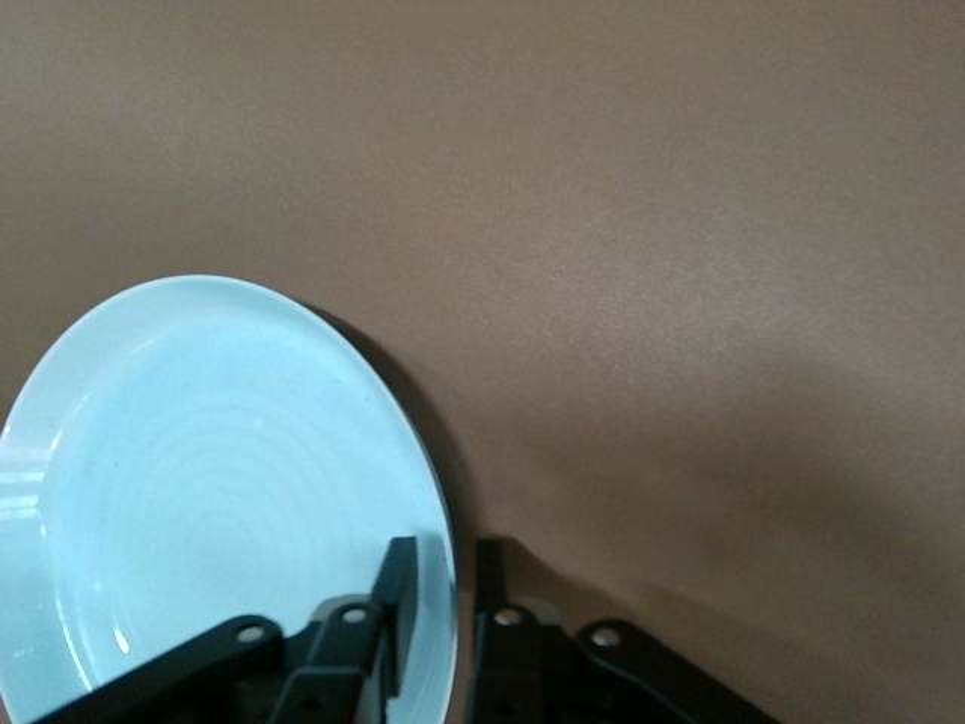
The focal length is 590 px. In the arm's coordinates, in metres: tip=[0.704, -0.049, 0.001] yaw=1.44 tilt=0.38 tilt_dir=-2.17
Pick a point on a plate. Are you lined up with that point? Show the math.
Plate: at (211, 483)
Going straight down, the gripper lands at: (447, 576)
Gap right in the image ≈ -0.083 m
Gap up in the image ≈ 0.024 m
Image right, in the arm's axes = (cos(yaw), sin(yaw)) = (cos(1.44), sin(1.44)) = (0.130, 0.991)
Image up, in the arm's axes = (-sin(yaw), cos(yaw)) = (-0.991, 0.130)
Move = gap right × image right + gap up × image up = -0.083 × (0.130, 0.991) + 0.024 × (-0.991, 0.130) = (-0.035, -0.079) m
Target = tip + move = (0.704, -0.049) + (-0.035, -0.079) = (0.669, -0.128) m
Distance to move = √((-0.035)² + (-0.079)²) = 0.086 m
Lined up (within 0.02 m)? 0.086 ≥ 0.02, so no
